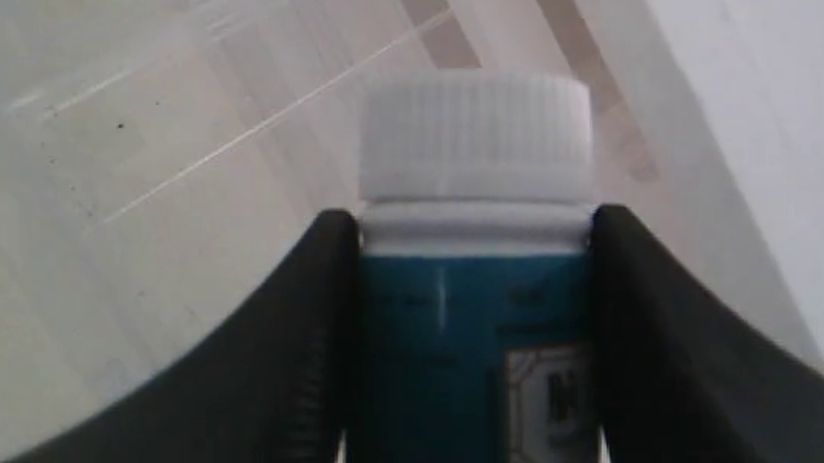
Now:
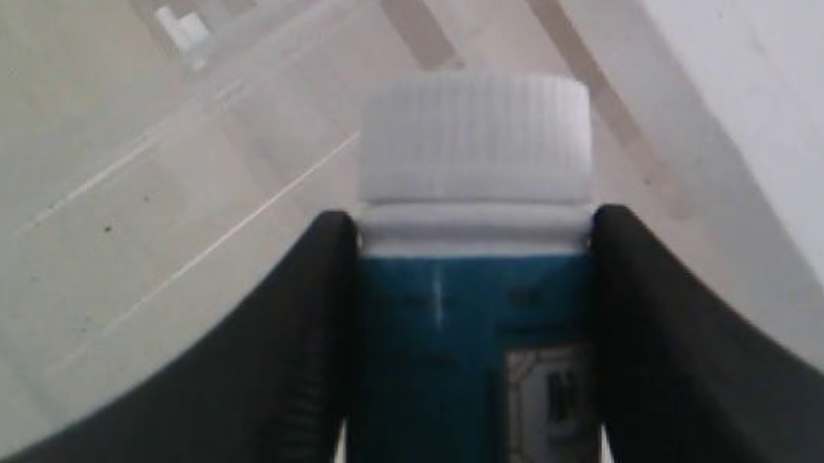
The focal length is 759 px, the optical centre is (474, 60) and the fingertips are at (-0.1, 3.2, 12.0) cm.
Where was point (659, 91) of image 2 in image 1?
[642, 59]
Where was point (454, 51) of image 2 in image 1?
[447, 5]
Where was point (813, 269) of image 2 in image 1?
[768, 244]
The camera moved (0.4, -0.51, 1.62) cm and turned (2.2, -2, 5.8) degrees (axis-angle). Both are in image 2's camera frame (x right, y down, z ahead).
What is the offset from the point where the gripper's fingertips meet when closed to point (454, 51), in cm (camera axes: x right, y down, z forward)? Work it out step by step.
In image 1: (447, 5)
Lens distortion: small
Without the rotation = (447, 5) rotated by (-2.2, 2, -5.8) degrees = (470, 36)
Disparity in x = 470 - 454 = 16 px
Pixels from centre = 470 - 474 = -4 px
Depth = (focal length · move right - pixels from centre · move ahead) / disparity = (759 · 0.4 - (-4) · 1.62) / 16 = (303.6 - (-6.48)) / 16 = 310.08 / 16 = 19.4 cm
Right of the camera = (x - centre x) · depth / focal length = (454 - 474) · 19.4 / 759 = -0.5 cm
Down from the camera = (y - centre y) · depth / focal length = (51 - 60) · 19.4 / 759 = -0.2 cm
Offset = (right, down, depth) - fingertips = (-0.5, -0.2, 19.4) - (-0.1, 3.2, 12.0) = (-0.4, -3.4, 7.4) cm
Between the fingers? no
